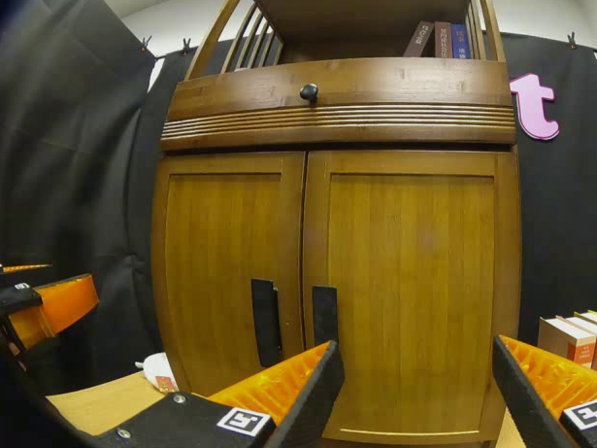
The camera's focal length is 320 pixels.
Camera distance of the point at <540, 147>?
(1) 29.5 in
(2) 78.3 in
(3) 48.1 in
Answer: (1) 29.5 in
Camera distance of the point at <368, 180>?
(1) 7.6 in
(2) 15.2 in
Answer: (2) 15.2 in
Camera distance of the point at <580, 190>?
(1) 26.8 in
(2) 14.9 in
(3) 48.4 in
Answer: (1) 26.8 in
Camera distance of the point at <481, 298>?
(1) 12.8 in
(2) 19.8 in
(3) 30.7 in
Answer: (1) 12.8 in
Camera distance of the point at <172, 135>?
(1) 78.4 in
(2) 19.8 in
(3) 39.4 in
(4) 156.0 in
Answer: (2) 19.8 in
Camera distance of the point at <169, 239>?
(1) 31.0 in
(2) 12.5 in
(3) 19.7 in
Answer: (3) 19.7 in
